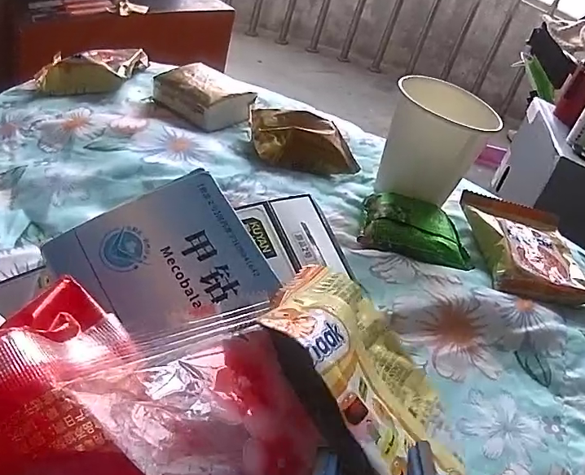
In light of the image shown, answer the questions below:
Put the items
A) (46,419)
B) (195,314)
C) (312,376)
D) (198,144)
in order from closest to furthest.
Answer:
(46,419), (312,376), (195,314), (198,144)

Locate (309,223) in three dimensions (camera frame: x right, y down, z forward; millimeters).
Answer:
(8, -7, 244)

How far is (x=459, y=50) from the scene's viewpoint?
79.30 inches

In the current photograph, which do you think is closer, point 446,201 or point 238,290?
point 238,290

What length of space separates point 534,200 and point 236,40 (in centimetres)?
169.8

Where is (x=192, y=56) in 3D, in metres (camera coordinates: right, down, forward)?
(-0.212, -0.379, 0.982)

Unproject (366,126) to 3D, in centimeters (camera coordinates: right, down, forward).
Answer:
(23.8, -38.2, 166.7)

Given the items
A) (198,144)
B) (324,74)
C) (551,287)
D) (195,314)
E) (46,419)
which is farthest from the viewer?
(324,74)

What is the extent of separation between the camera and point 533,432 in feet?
0.709

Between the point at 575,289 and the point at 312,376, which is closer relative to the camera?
the point at 312,376

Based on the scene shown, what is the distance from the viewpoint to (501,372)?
0.247 metres

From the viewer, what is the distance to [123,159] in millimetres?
314

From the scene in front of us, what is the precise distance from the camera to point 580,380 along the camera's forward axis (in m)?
0.251

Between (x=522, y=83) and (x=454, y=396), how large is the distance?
7.028ft

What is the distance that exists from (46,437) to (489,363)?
0.741ft

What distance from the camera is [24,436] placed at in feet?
0.293

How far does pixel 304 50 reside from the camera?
2.194 meters

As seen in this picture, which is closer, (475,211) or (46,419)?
(46,419)

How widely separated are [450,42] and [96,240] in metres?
2.165

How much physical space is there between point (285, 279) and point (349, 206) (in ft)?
0.439

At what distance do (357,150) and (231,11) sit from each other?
0.731 meters

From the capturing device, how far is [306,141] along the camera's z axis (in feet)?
1.178

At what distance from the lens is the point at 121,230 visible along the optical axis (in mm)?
172
